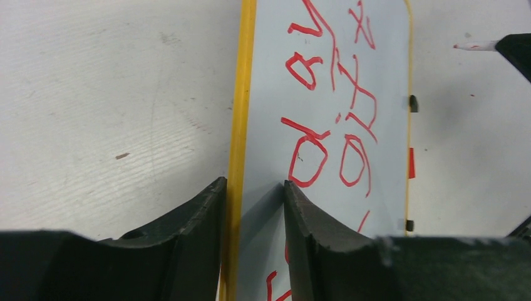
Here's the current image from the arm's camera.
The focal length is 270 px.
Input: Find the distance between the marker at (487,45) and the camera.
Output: 0.248 m
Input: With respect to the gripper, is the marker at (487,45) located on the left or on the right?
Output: right
